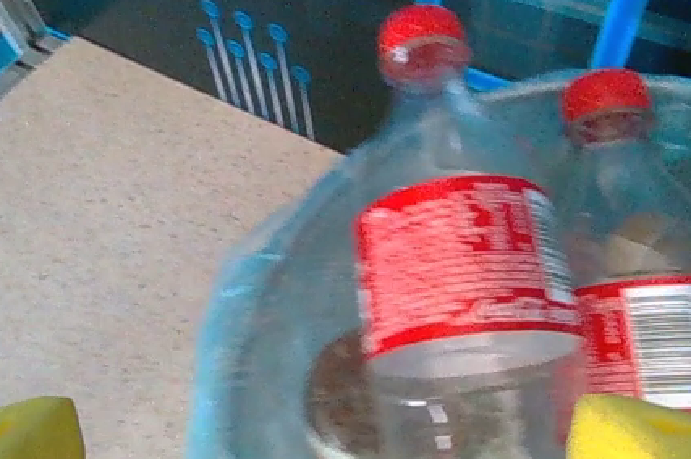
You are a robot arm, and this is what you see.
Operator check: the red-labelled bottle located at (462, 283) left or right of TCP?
right
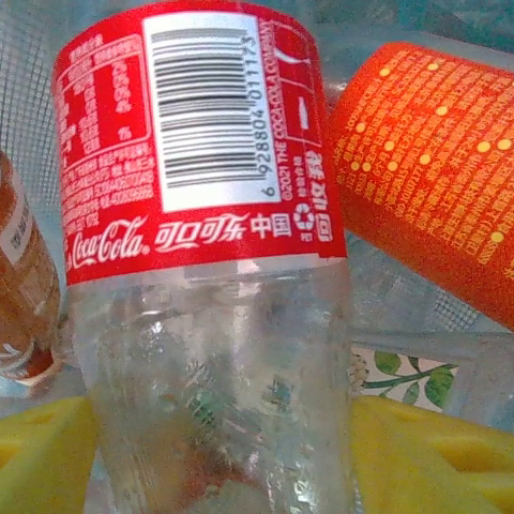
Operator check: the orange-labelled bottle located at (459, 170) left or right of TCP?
right
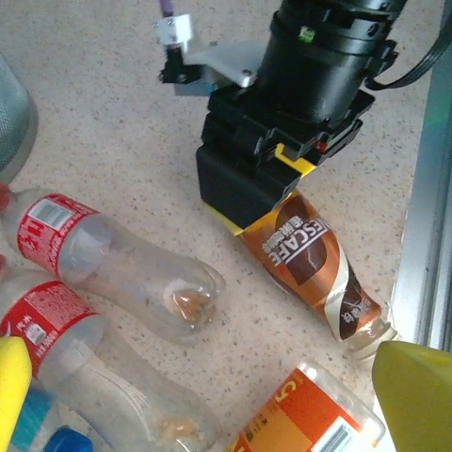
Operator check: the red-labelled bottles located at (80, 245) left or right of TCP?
left
